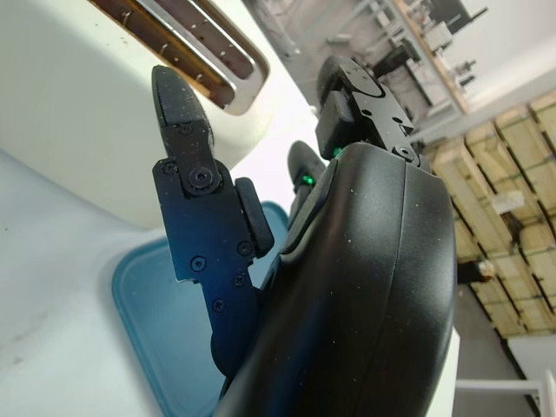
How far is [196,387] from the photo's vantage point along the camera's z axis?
8.09 inches

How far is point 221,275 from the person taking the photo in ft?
0.231

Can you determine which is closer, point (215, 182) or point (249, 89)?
point (215, 182)

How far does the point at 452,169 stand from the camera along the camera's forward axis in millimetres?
2230

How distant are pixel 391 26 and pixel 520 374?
3620mm

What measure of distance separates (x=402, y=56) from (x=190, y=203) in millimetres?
2857

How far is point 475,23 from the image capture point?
2.403 metres

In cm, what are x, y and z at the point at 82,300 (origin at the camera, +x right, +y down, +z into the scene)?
(-13.2, 6.8, 18.4)

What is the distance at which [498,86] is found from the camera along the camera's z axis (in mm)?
2328

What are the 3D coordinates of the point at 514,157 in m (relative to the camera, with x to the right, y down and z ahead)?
(2.093, -0.393, 2.176)

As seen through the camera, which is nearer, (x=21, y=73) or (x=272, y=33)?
(x=21, y=73)

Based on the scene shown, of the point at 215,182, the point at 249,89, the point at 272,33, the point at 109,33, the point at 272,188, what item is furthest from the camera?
the point at 272,33

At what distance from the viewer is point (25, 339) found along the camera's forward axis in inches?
6.22

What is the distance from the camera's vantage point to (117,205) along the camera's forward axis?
0.201 meters

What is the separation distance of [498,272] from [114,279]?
3.062 meters

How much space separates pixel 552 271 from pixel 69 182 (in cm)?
308.7

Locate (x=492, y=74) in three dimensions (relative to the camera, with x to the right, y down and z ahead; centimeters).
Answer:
(216.3, -125.4, 246.9)

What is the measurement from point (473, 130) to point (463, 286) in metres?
1.484

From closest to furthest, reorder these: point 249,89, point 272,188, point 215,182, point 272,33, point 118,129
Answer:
point 215,182 → point 118,129 → point 249,89 → point 272,188 → point 272,33

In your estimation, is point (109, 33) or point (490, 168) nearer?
point (109, 33)

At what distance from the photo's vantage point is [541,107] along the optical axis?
195.4 cm

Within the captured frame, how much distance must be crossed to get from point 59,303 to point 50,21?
168 mm

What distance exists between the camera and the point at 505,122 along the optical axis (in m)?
2.124
